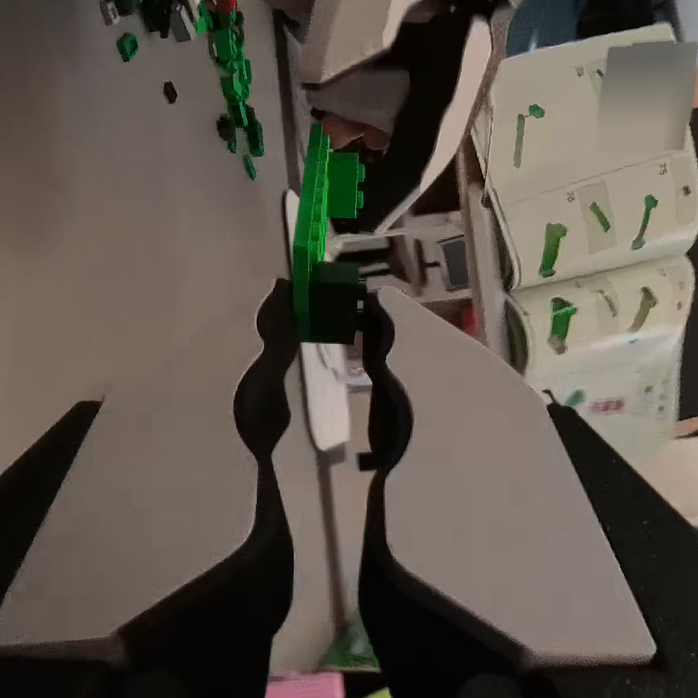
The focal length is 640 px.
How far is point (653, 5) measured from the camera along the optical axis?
4.116 m

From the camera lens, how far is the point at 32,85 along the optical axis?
8.30 inches

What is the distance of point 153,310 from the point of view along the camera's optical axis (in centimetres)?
27.8

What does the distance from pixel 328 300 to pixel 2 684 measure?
0.284 feet

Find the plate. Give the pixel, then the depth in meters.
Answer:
(315, 231), 0.133 meters

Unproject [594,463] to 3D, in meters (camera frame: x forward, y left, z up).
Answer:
(0.086, -0.032, -0.015)

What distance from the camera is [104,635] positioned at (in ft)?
0.206

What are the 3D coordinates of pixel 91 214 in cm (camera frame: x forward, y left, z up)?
(23.7, 9.8, 5.1)

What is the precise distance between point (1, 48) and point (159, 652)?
20.5 centimetres

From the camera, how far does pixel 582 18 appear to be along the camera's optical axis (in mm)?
4312

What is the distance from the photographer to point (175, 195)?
317 mm

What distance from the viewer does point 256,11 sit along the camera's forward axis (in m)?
0.532

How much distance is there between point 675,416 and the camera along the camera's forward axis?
0.628 meters

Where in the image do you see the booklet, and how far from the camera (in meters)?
(589,207), 0.520 meters
